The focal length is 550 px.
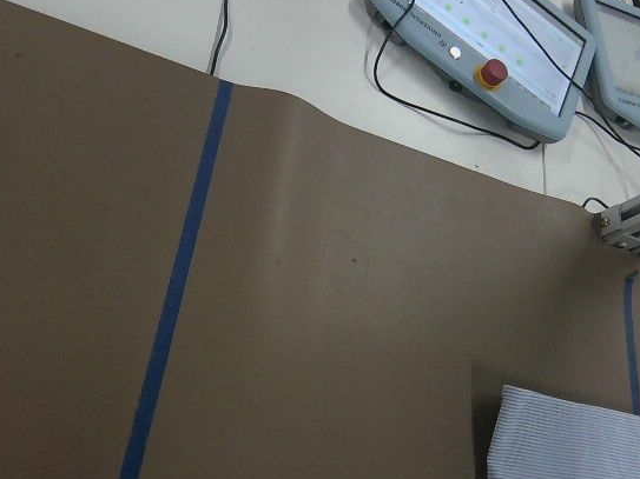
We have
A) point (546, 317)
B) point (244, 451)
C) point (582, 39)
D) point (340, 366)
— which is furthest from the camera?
point (582, 39)

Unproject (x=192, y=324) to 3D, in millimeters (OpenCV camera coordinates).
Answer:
(-80, 53, 344)

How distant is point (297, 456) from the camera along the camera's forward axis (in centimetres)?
33.9

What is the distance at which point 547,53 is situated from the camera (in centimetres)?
70.9

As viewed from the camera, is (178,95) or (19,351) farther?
(178,95)

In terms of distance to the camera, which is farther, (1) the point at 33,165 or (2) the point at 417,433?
(2) the point at 417,433

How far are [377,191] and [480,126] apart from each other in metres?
0.287

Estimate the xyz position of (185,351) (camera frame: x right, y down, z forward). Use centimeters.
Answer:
(-8.2, 6.9, 33.7)

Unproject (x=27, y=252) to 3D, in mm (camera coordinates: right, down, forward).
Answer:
(-171, 8, 323)

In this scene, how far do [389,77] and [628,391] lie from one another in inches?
15.97

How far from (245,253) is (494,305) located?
0.683ft

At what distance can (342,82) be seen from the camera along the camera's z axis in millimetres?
603

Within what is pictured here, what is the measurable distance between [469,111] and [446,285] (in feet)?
1.029

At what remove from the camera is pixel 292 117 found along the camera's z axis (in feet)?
1.399

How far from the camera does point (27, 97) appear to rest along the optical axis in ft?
1.168

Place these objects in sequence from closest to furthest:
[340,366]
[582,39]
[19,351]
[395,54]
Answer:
1. [19,351]
2. [340,366]
3. [395,54]
4. [582,39]

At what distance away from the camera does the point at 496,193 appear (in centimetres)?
48.5

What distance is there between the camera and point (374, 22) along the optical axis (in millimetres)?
654

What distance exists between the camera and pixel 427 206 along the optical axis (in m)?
0.450

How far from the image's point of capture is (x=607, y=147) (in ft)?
2.440

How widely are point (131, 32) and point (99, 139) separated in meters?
0.210

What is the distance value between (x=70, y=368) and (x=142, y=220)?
0.100m

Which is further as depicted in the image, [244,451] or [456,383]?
[456,383]
